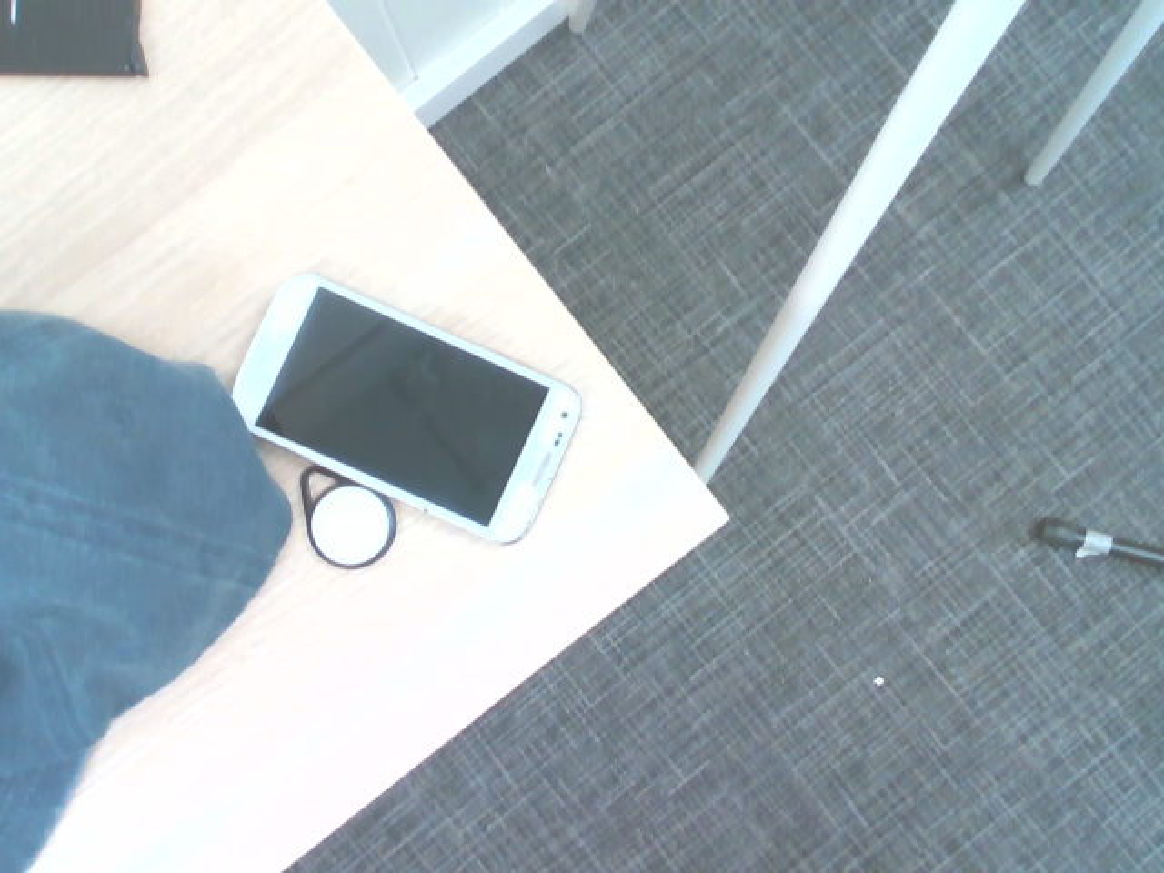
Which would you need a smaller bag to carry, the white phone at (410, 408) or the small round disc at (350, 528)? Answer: the small round disc
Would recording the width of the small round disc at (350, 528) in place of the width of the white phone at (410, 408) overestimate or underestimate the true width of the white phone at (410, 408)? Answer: underestimate
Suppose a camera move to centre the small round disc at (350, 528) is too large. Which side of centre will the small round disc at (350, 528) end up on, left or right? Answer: right
